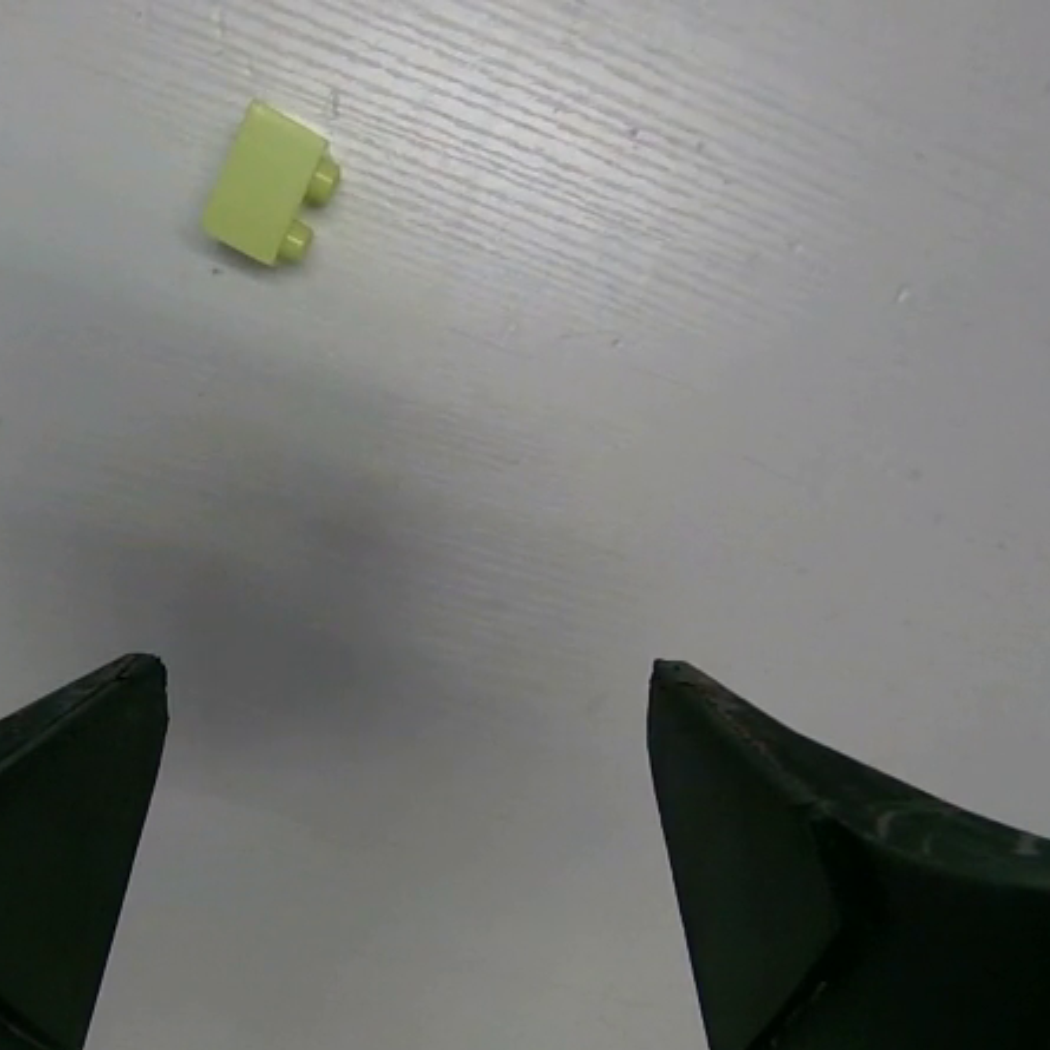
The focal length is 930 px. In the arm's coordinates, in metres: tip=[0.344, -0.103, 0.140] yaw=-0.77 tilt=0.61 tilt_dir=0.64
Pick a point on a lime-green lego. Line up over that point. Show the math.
Lime-green lego: at (277, 166)
Going straight down, the gripper lands at: (373, 509)
Gap right in the image ≈ -0.022 m
Gap up in the image ≈ 0.089 m
Image right, in the arm's axes = (cos(yaw), sin(yaw)) = (cos(-0.77), sin(-0.77)) = (0.718, -0.696)
Image up, in the arm's axes = (-sin(yaw), cos(yaw)) = (0.696, 0.718)
Move = gap right × image right + gap up × image up = -0.022 × (0.718, -0.696) + 0.089 × (0.696, 0.718) = (0.046, 0.079) m
Goal = tip + move = (0.344, -0.103) + (0.046, 0.079) = (0.390, -0.024) m
Distance to move = √(0.046² + 0.079²) = 0.091 m
Lined up to begin with (within 0.02 m)? 0.091 ≥ 0.02, so no
